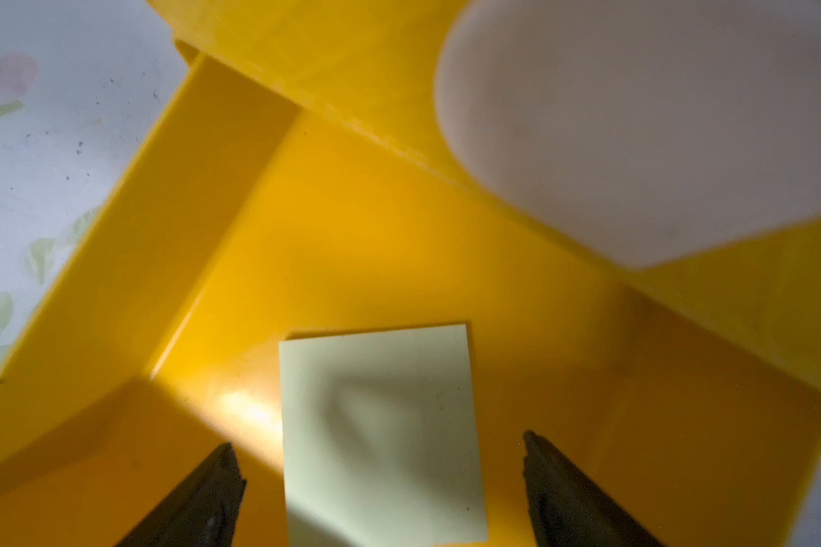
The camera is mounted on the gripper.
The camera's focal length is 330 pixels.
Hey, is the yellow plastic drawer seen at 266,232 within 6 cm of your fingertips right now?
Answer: no
